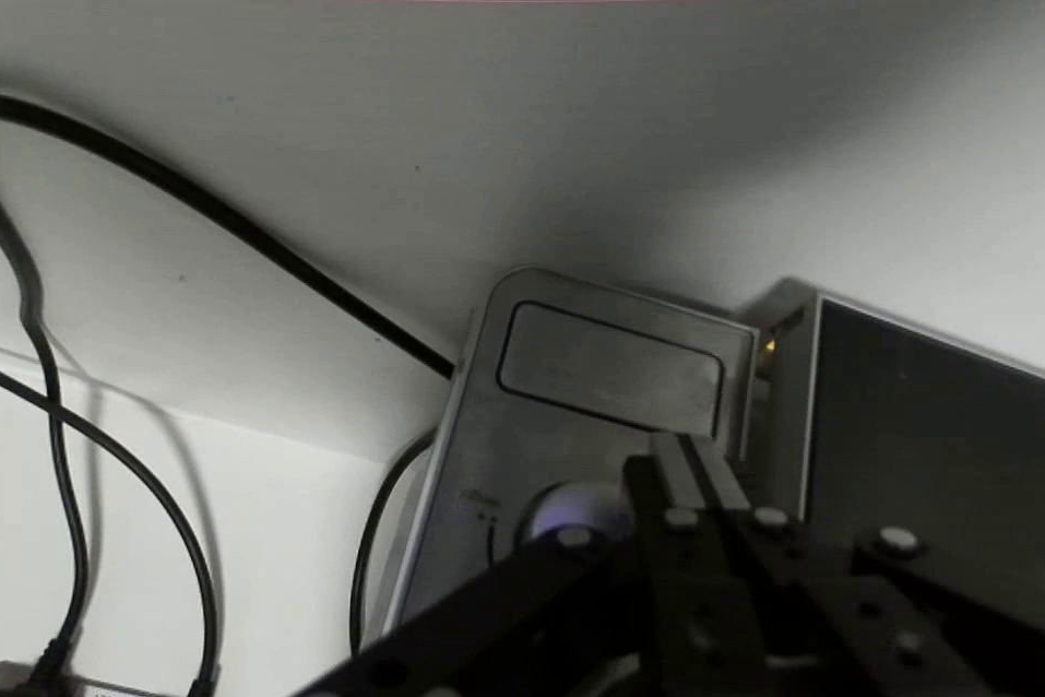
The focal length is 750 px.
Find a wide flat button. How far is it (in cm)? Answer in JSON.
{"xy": [612, 366], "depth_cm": 20.2}
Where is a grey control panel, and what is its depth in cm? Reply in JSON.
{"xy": [546, 438], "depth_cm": 19.0}
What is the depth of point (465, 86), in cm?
17.2
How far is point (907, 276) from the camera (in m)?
0.201
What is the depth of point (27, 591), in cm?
42.2
